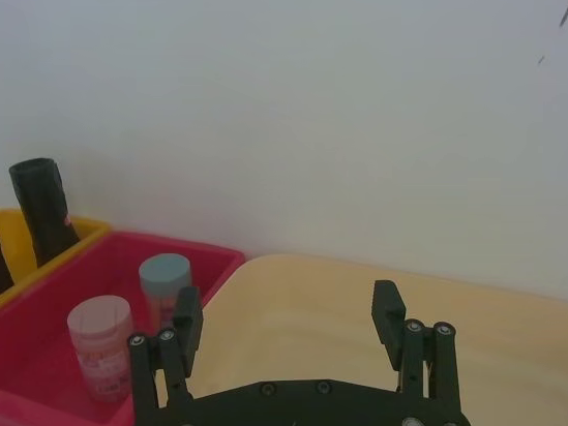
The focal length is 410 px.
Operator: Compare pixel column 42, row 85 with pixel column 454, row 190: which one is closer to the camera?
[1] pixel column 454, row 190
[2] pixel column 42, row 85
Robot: 1
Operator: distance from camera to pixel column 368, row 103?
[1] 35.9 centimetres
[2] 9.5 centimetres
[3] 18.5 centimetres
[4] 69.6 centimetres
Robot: 1
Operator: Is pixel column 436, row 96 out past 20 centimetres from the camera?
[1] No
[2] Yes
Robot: 2
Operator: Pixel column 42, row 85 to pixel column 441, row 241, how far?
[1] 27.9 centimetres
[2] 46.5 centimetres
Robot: 2
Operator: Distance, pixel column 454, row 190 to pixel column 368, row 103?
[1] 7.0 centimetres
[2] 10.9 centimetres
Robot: 2
